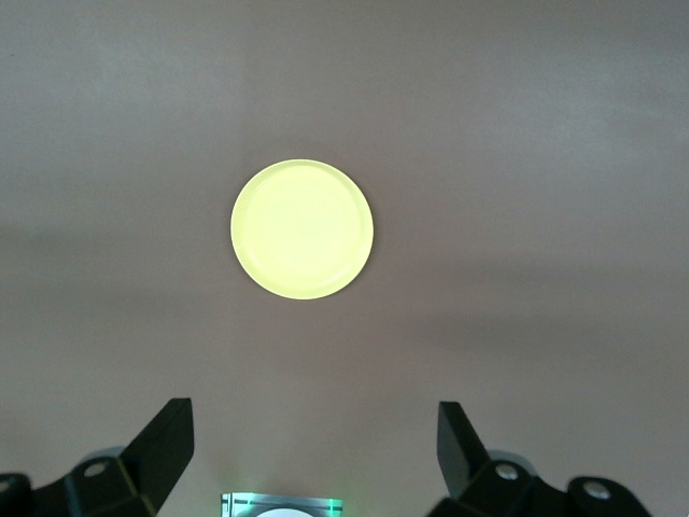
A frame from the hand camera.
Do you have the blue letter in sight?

No

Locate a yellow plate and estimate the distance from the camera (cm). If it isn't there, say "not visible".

(303,227), 55.4 cm

